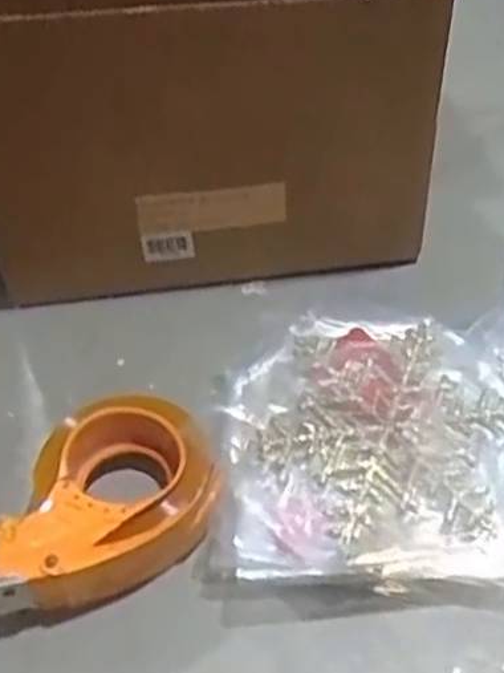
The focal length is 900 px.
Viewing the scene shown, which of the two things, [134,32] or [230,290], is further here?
[230,290]

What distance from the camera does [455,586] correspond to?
23.30 inches

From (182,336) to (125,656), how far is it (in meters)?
0.256

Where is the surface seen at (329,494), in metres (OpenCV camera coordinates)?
(0.051, 0.103, 0.596)

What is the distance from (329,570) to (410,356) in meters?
0.174

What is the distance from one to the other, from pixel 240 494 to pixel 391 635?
131 millimetres

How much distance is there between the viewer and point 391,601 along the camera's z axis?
590 mm

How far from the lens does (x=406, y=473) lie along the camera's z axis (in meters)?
0.600

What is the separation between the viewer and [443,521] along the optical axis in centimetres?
57.8

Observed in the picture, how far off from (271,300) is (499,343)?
0.621ft

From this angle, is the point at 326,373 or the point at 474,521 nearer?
the point at 474,521

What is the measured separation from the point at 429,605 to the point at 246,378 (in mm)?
197

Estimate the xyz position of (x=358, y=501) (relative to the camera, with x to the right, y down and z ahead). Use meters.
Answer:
(0.070, 0.107, 0.589)

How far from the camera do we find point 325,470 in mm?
606

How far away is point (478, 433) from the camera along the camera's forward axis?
2.034 ft

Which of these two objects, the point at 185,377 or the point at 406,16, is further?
the point at 185,377

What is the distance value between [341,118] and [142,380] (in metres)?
0.257

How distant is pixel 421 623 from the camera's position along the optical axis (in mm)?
582

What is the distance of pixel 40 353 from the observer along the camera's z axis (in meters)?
0.722

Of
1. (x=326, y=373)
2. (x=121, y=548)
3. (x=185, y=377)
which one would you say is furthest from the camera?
(x=185, y=377)

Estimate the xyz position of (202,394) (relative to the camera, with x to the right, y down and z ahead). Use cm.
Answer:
(-3.8, 4.5, 71.3)

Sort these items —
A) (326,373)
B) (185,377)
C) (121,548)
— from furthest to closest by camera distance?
(185,377), (326,373), (121,548)

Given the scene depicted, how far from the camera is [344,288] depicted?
760 millimetres
